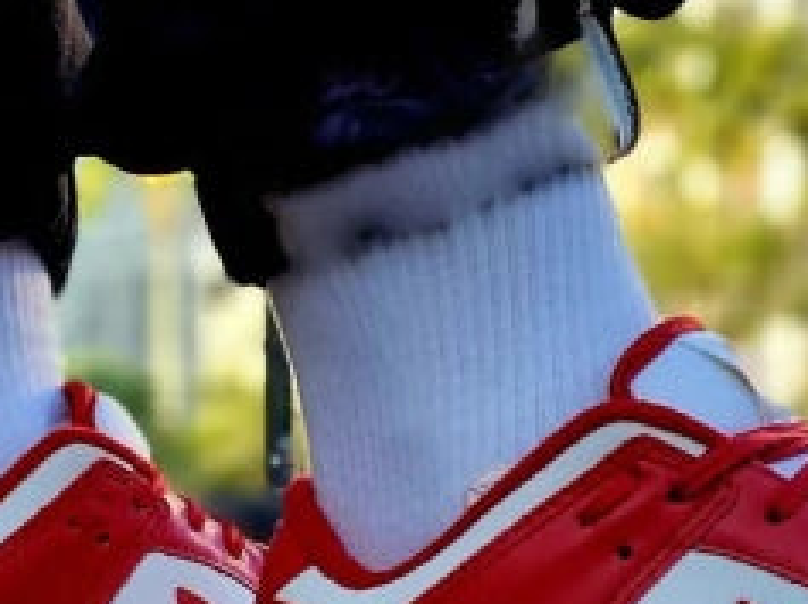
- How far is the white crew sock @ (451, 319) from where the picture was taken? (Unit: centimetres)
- Estimated at 92.4 cm.
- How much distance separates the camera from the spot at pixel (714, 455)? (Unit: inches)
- 35.5 in from the camera.
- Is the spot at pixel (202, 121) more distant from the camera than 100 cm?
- no
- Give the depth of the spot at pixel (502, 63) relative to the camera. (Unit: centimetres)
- About 88.3 cm.
